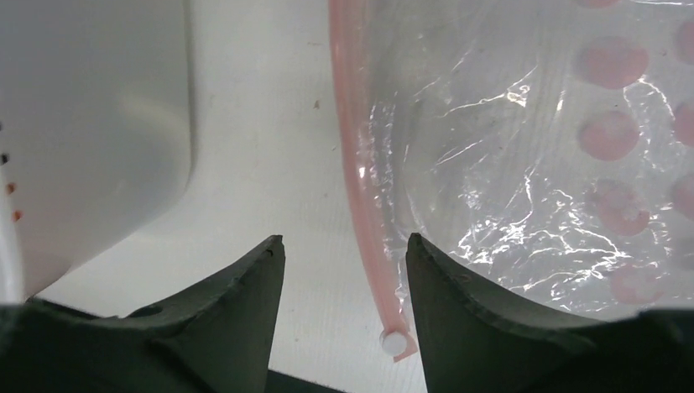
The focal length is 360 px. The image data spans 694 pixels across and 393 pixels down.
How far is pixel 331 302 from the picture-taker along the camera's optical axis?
276mm

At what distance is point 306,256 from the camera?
10.55 inches

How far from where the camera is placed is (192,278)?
30.5 cm

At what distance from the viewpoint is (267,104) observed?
238 millimetres

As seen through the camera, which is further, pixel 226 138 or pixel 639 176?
pixel 226 138

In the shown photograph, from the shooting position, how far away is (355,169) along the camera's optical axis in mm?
237

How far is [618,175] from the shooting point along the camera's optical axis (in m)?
0.20

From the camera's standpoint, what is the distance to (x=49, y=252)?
0.500ft

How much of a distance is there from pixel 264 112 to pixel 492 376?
0.21 meters

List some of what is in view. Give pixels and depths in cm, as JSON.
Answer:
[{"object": "bag", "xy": [529, 162], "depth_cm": 21.0}, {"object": "white tub", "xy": [92, 120], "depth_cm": 16.8}, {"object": "pink zipper", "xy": [354, 162], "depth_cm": 23.6}, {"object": "table", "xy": [260, 120], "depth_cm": 24.3}]

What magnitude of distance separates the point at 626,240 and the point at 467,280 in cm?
17.6

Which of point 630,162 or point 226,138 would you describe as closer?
point 630,162

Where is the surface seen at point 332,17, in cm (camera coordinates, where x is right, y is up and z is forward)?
(-0.9, 10.7, 21.1)

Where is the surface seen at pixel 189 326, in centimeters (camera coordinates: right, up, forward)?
(-2.8, -2.3, 6.2)

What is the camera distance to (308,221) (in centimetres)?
25.8

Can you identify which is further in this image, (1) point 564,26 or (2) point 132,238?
(2) point 132,238

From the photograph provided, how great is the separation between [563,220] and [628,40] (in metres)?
0.10

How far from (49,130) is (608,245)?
294 mm
